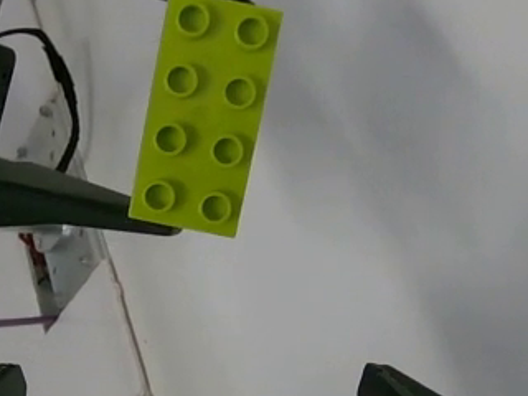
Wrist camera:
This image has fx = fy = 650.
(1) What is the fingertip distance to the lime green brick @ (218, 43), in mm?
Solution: 92 mm
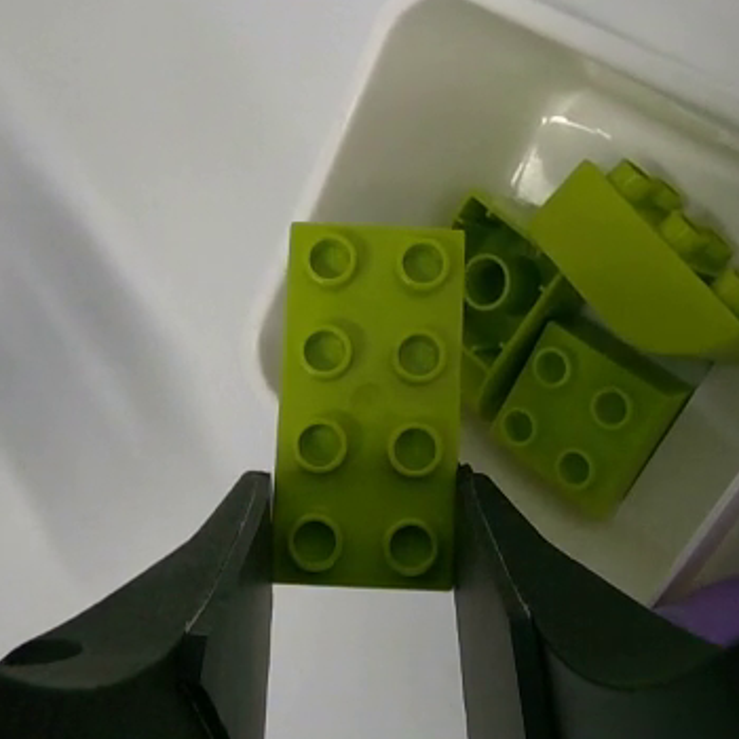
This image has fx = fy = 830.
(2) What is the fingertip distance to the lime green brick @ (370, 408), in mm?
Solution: 15 mm
